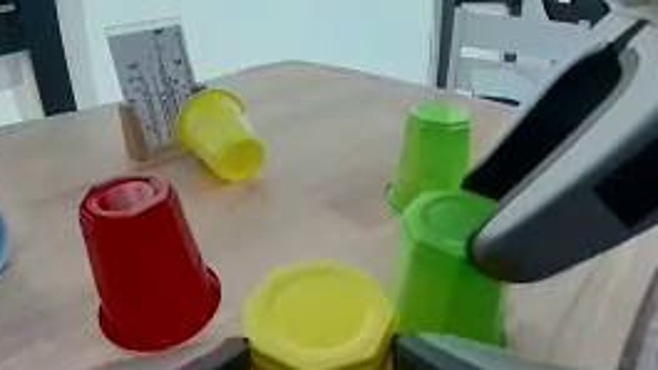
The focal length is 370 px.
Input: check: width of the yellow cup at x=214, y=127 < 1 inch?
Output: no
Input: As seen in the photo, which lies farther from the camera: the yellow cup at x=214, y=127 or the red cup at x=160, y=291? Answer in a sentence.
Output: That's the yellow cup.
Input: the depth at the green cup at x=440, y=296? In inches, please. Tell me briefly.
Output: Roughly 5.1 inches.
